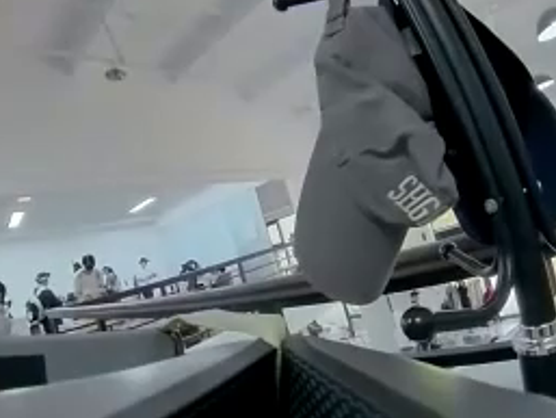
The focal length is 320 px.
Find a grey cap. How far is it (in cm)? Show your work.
Position in the image: (379, 178)
Opposite edges: (316, 141), (445, 155)
Span in the image = sqrt((445 - 316)**2 + (155 - 141)**2) = 130 px
Physical span ~ 9.8 cm
Distance = focal length * physical span / span in the image = 320 * 9.8 / 130 = 24.1 cm
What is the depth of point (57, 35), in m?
2.771
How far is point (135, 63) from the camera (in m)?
3.688
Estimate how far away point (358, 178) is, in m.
0.244
